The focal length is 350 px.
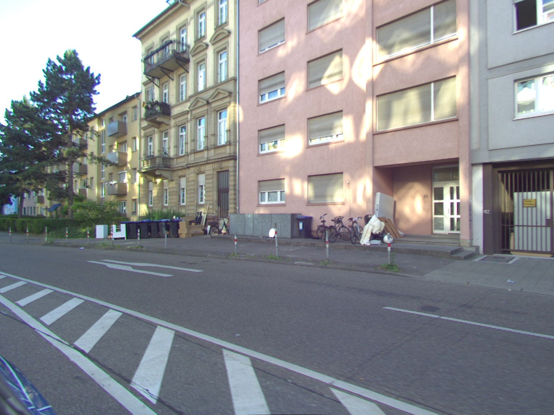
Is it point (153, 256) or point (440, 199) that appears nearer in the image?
point (153, 256)

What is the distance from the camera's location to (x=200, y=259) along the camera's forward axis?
1286 centimetres

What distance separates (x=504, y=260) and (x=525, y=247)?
68.2 inches

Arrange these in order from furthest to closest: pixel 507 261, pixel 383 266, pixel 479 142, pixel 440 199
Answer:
1. pixel 440 199
2. pixel 479 142
3. pixel 507 261
4. pixel 383 266

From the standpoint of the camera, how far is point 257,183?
20119 mm

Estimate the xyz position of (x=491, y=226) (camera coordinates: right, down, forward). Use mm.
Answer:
(7439, 641, 11716)

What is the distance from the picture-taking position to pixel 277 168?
62.1 feet

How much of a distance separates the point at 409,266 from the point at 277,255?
4.80 metres

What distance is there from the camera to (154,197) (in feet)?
94.6

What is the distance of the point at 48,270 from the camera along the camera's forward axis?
10104mm

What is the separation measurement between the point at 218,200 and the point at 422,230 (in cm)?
1305

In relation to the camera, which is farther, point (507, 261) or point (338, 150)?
point (338, 150)

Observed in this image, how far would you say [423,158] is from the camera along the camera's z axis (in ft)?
42.6

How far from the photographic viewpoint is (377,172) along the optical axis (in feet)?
48.1

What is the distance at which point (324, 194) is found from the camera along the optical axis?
665 inches

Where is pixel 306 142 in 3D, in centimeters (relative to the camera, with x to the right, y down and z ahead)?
(151, -323, 1754)

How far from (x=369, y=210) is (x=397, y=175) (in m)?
2.53

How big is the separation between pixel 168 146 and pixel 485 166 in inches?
879

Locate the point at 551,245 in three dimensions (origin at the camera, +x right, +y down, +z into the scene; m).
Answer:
(9.00, 1.19, 10.98)

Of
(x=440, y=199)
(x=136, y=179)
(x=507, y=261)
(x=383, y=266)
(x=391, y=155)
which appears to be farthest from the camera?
(x=136, y=179)

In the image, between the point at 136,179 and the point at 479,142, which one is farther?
the point at 136,179

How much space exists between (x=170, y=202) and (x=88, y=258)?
45.3 feet

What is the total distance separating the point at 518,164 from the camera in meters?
11.4
